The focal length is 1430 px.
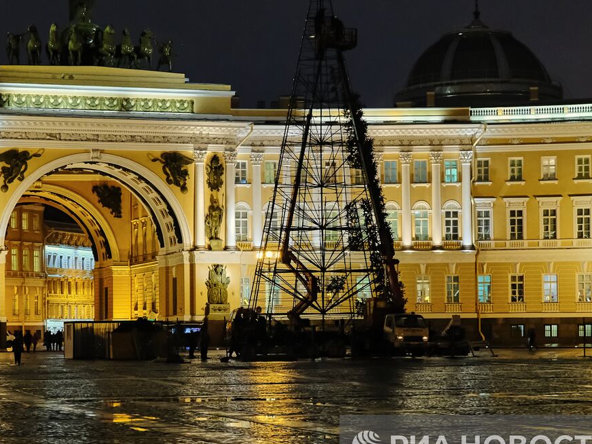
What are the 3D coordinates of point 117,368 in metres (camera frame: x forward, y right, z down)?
(45.97, -5.70, 4.70)

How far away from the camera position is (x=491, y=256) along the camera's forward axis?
7657 centimetres

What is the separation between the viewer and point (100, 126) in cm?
7455

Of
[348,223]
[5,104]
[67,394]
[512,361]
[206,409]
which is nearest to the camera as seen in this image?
[206,409]

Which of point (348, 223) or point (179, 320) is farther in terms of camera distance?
point (179, 320)

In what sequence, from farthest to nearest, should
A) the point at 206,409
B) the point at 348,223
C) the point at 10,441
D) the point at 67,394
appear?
the point at 348,223, the point at 67,394, the point at 206,409, the point at 10,441

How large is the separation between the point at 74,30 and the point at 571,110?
26.6m

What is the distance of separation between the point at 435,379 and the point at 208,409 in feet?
37.3

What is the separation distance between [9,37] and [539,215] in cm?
2934

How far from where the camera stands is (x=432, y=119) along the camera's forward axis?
77218 mm

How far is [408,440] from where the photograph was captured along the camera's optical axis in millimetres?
18781

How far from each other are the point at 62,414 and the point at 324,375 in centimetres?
1539

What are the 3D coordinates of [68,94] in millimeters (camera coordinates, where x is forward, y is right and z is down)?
(74310, -11682, -6549)

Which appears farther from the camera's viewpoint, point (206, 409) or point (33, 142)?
point (33, 142)

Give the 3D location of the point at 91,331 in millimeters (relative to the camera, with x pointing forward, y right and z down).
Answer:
(58153, -8267, 4432)

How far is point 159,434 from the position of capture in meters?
20.5

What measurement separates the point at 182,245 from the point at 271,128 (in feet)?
25.5

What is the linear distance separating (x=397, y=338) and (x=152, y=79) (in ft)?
87.7

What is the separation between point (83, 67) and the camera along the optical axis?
246 feet

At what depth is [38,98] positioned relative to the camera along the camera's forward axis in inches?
2912

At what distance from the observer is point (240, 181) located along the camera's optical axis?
3036 inches

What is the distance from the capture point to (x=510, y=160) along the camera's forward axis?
76.7m
